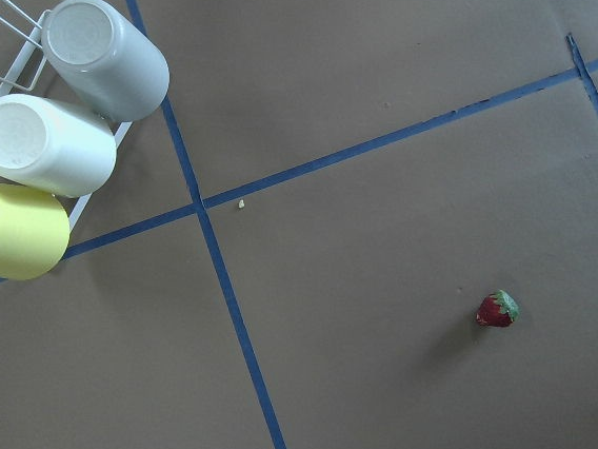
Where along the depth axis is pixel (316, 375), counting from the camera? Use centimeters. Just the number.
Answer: 45.0
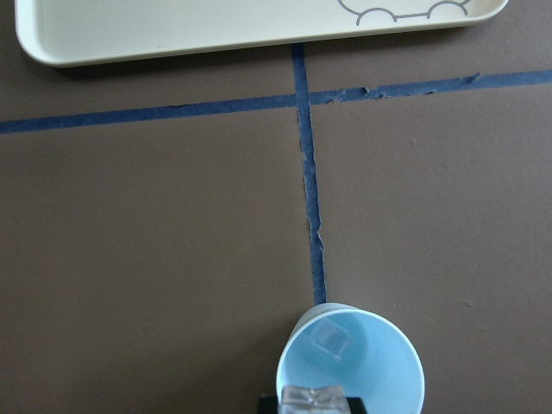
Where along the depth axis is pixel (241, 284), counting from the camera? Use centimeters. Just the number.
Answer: 29.7
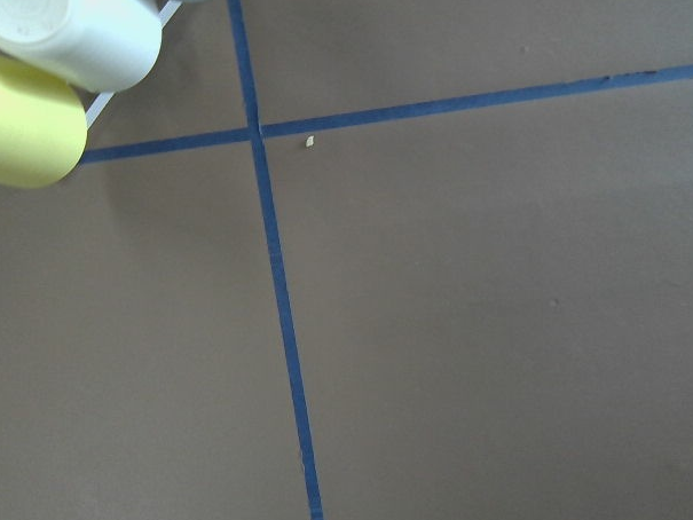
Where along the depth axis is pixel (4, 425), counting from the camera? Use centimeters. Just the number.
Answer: 40.9
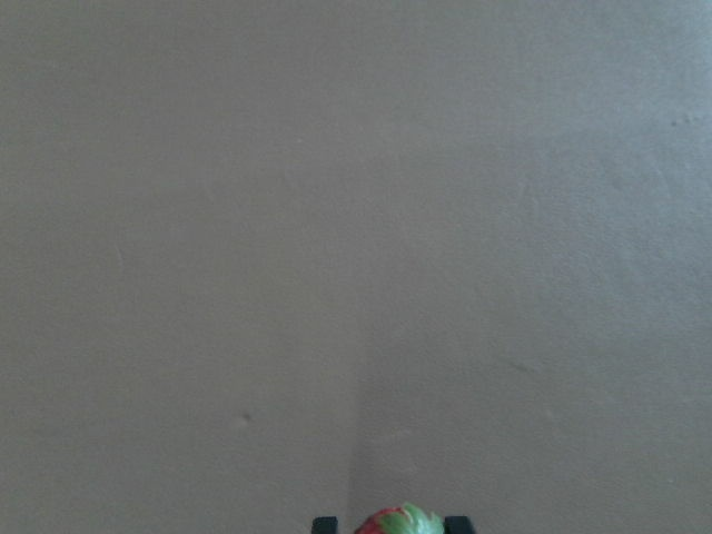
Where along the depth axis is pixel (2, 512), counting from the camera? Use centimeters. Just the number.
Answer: 17.7
